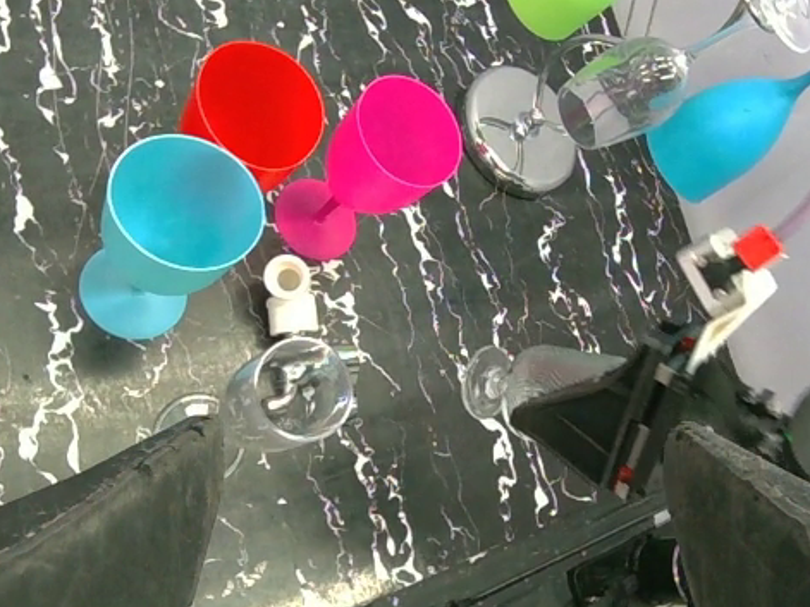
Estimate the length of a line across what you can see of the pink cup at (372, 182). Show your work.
Actual size: about 6.7 cm
Edges: (336, 131), (393, 211)
Size in the image = sqrt((393 - 336)^2 + (211 - 131)^2) = 98 px
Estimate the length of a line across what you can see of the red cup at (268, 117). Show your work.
Actual size: about 8.1 cm
Edges: (201, 69), (314, 149)
Size in the image = sqrt((314 - 201)^2 + (149 - 69)^2) = 138 px
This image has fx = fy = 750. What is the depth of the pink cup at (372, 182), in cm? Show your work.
Distance = focal length * actual size / size in the image = 750 * 6.7 / 98 = 51.3 cm
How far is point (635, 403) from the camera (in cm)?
41.2
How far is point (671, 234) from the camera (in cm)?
90.3
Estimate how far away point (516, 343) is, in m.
0.73
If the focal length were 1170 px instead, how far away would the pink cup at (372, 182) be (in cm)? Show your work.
Distance = focal length * actual size / size in the image = 1170 * 6.7 / 98 = 80.0 cm
